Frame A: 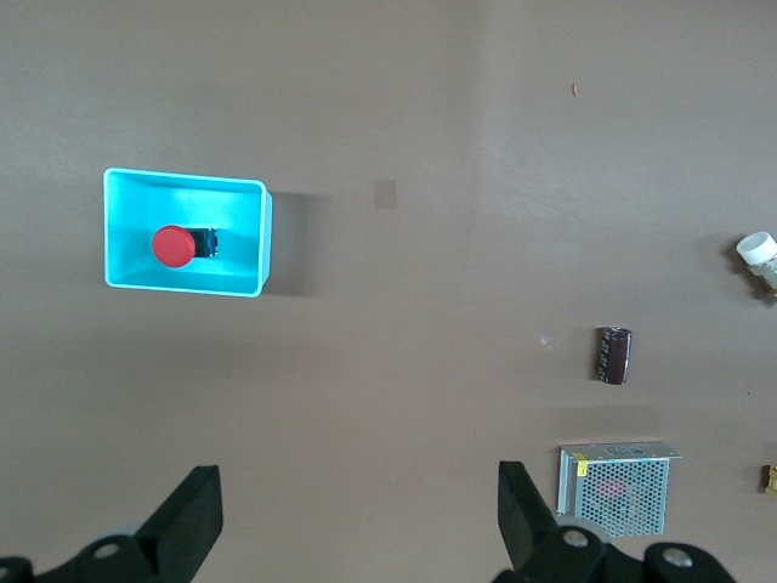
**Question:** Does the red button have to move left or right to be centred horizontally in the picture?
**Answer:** Right

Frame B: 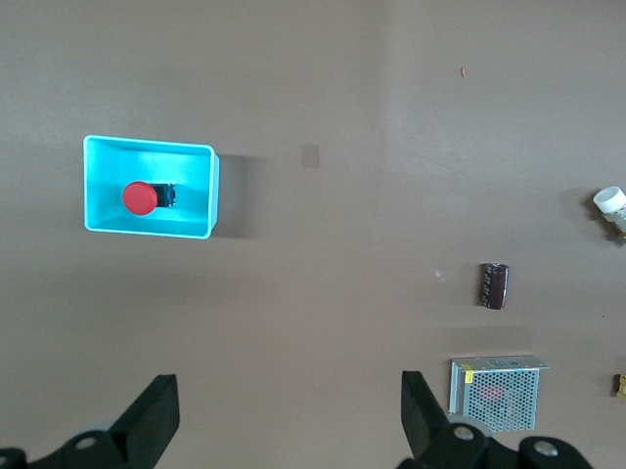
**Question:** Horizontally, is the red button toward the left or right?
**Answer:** Left

